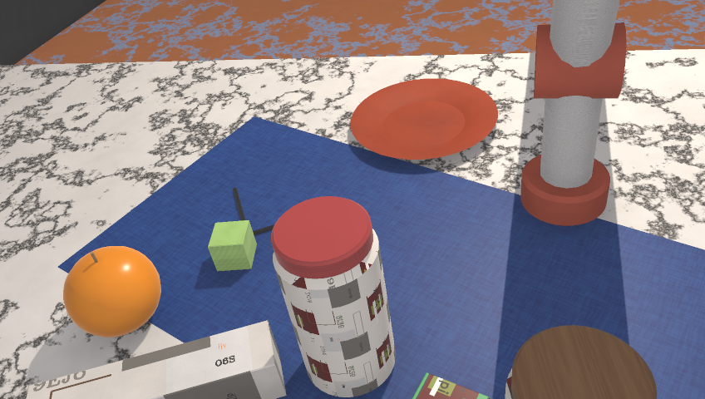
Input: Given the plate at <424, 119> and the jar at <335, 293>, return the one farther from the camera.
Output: the plate
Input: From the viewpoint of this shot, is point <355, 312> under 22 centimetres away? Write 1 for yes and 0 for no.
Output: 0
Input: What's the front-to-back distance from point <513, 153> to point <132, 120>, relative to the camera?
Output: 16.7 centimetres
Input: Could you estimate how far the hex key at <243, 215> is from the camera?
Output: 64.3 centimetres
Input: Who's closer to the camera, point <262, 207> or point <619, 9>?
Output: point <262, 207>
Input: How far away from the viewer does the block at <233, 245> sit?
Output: 56.7 centimetres
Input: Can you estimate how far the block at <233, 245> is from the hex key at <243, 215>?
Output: 8.0 centimetres
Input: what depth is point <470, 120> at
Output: 71.2 centimetres
